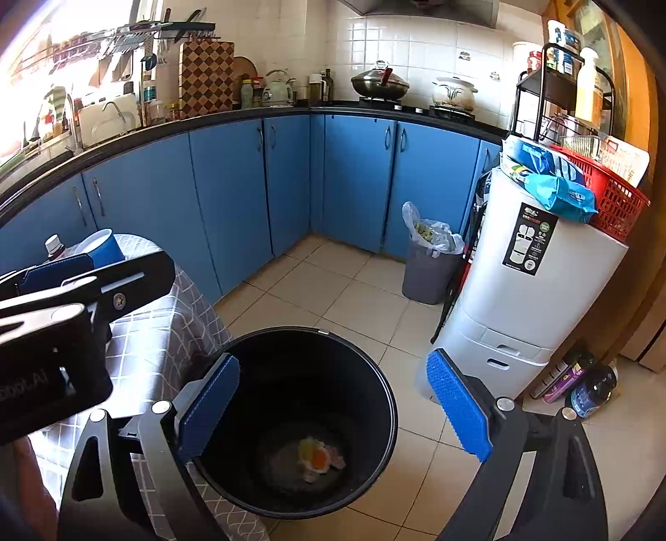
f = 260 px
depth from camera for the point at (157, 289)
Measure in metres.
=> 0.085m
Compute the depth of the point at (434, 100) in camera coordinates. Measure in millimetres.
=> 1008mm
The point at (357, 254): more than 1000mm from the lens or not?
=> Yes
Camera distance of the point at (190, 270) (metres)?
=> 0.853m
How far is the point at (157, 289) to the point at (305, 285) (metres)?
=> 1.134m
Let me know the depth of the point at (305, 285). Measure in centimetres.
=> 121.7cm
